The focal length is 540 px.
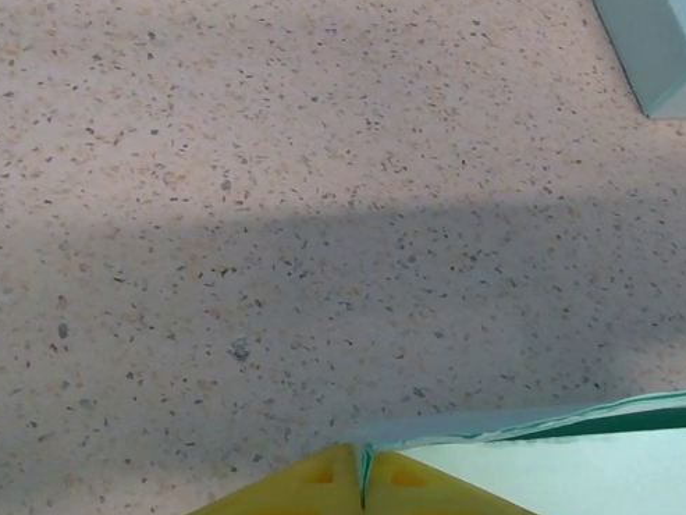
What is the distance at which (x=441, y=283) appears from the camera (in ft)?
0.773

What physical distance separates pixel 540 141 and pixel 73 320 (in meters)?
0.231

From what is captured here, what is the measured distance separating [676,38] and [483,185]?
0.421 feet

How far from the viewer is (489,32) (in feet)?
0.984

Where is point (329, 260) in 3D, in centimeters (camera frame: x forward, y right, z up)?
(22.9, -0.6, -0.2)

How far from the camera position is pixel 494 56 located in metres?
0.294

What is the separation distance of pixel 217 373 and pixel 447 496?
14.5cm

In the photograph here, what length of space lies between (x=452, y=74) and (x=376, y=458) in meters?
0.242

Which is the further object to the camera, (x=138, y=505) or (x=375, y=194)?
(x=375, y=194)

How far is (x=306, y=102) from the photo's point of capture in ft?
0.848

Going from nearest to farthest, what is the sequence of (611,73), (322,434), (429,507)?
(429,507), (322,434), (611,73)

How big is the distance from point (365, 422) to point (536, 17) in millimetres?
250

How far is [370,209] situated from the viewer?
243 millimetres

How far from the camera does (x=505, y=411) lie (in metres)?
0.218

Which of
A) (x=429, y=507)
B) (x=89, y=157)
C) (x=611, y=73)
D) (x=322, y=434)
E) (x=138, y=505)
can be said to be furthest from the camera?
(x=611, y=73)

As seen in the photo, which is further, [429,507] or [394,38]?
[394,38]

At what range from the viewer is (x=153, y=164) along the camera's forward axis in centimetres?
23.1

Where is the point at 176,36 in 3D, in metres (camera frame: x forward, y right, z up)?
(0.258, -0.078, 0.103)

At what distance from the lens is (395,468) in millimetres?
81

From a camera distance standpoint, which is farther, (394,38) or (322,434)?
(394,38)

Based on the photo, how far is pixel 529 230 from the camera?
0.255 metres

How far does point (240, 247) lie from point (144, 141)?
0.063m

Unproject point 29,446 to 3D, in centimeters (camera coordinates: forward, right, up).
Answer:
(18.2, -10.6, -6.4)
